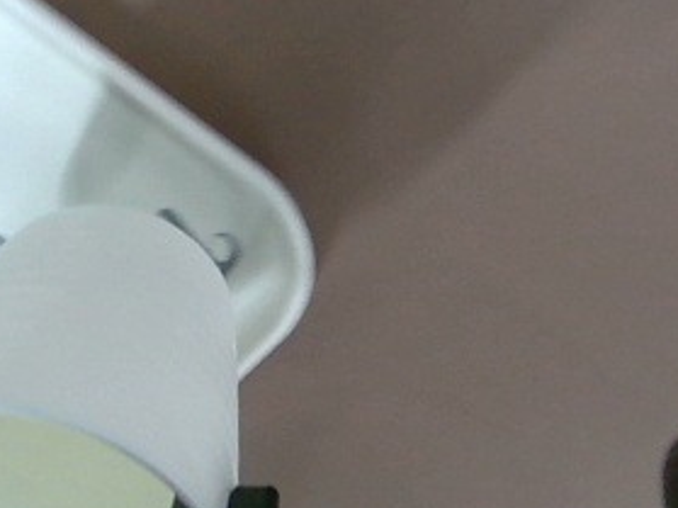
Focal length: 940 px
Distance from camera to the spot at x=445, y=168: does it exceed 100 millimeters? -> yep
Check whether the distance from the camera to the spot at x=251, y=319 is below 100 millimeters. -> nope
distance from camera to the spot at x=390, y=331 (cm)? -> 25.6 centimeters
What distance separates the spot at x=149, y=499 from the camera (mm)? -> 173 millimeters
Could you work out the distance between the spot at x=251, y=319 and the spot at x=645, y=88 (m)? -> 0.112 meters
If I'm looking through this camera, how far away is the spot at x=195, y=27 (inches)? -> 8.3 inches
